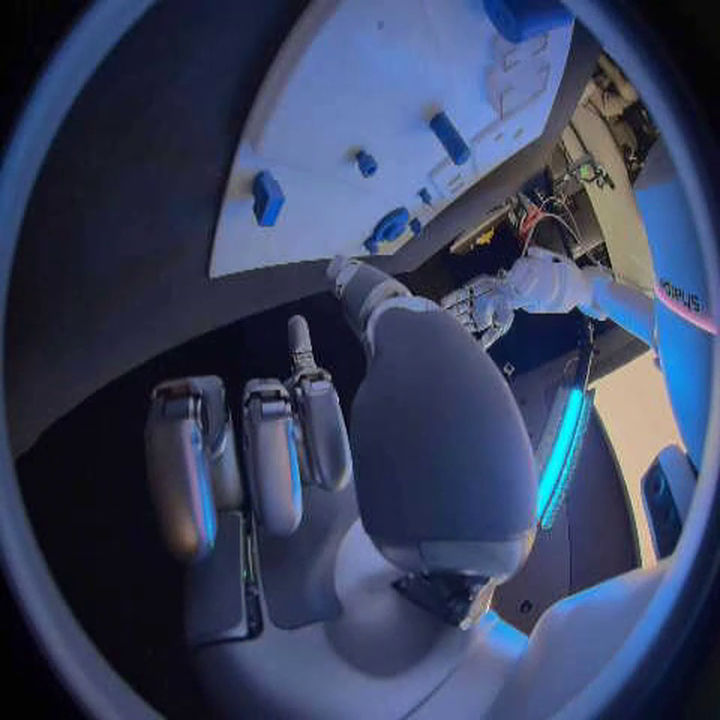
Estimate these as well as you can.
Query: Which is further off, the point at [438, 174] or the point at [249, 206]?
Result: point at [438, 174]
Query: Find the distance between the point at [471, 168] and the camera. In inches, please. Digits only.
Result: 8.7
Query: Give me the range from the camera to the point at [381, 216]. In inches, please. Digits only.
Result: 10.0
